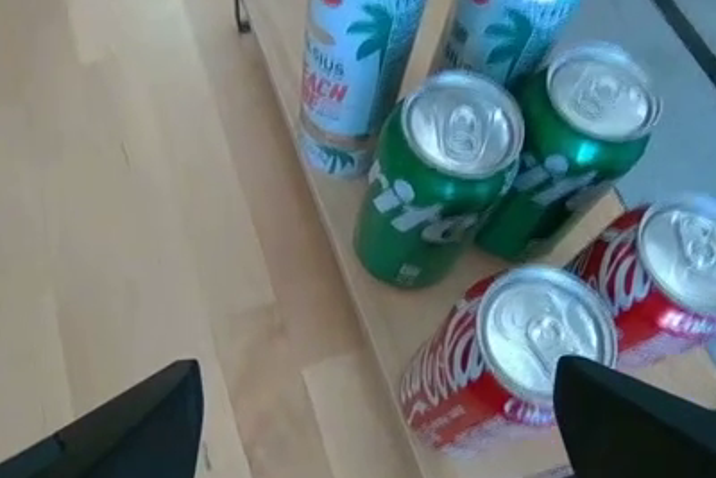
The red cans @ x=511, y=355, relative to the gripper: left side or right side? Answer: right
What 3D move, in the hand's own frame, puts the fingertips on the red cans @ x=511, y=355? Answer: right 0.060 m; down 0.043 m; forward 0.098 m
